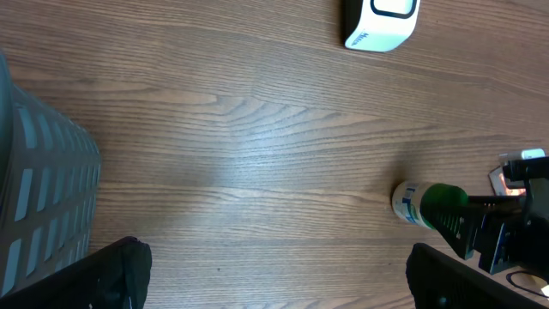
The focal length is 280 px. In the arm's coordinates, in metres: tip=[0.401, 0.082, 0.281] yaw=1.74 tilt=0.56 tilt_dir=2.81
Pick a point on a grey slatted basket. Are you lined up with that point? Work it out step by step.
Grey slatted basket: at (50, 158)
Spot straight below the gripper: (212, 185)
Gap right in the image ≈ -0.114 m
Gap up in the image ≈ 0.033 m
Image right, in the arm's axes = (cos(yaw), sin(yaw)) = (cos(1.74), sin(1.74)) = (-0.168, 0.986)
Image up, in the arm's axes = (-sin(yaw), cos(yaw)) = (-0.986, -0.168)
Move = gap right · image right + gap up · image up = -0.114 · (-0.168, 0.986) + 0.033 · (-0.986, -0.168) = (-0.013, -0.118) m
New position = tip + move = (0.401, 0.082) + (-0.013, -0.118) = (0.388, -0.036) m
Distance to move = √((-0.013)² + (-0.118)²) = 0.119 m
Lined up (within 0.02 m)? 0.119 ≥ 0.02, so no
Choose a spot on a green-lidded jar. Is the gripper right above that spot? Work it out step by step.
Green-lidded jar: at (414, 194)
Spot straight below the gripper: (212, 185)
Gap right in the image ≈ 0.284 m
Gap up in the image ≈ -0.014 m
Image right, in the arm's axes = (cos(yaw), sin(yaw)) = (cos(1.74), sin(1.74)) = (-0.168, 0.986)
Image up, in the arm's axes = (-sin(yaw), cos(yaw)) = (-0.986, -0.168)
Move = gap right · image right + gap up · image up = 0.284 · (-0.168, 0.986) + (-0.014) · (-0.986, -0.168) = (-0.034, 0.282) m
New position = tip + move = (0.401, 0.082) + (-0.034, 0.282) = (0.367, 0.364) m
Distance to move = √((-0.034)² + 0.282²) = 0.284 m
Lined up (within 0.02 m)? 0.284 ≥ 0.02, so no
